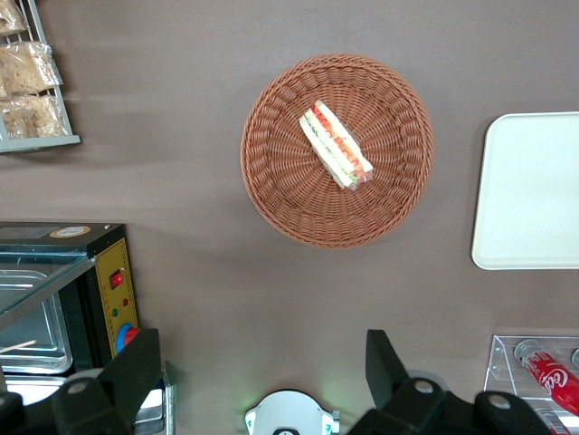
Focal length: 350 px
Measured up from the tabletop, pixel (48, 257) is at 13.0 centimeters.
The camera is 59.6 centimeters above the tabletop.
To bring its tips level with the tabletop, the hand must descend 45.6 centimeters.
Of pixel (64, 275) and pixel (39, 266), pixel (39, 266) is lower.
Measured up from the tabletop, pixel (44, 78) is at 3.9 centimeters.
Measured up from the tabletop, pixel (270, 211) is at 4.8 centimeters.
